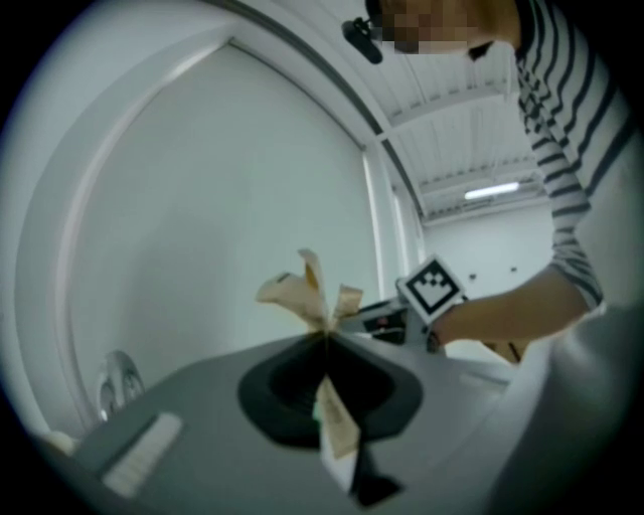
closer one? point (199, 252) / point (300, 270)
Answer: Point (199, 252).
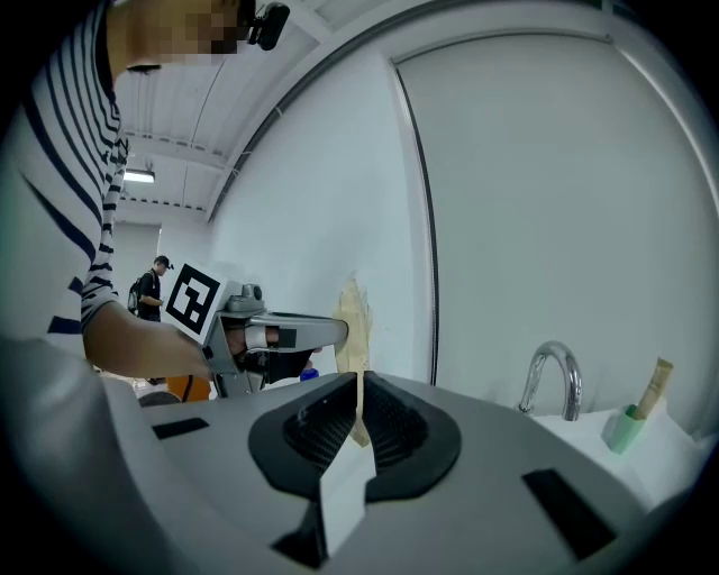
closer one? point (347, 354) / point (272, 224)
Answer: Point (347, 354).
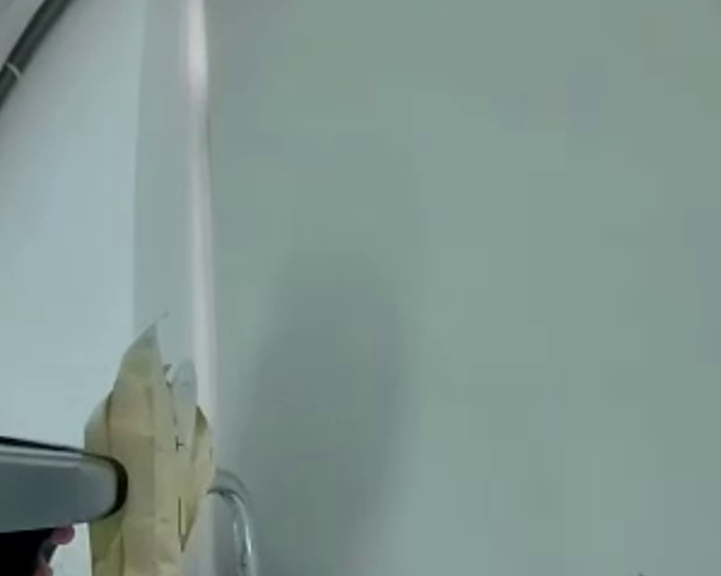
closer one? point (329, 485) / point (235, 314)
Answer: Point (329, 485).
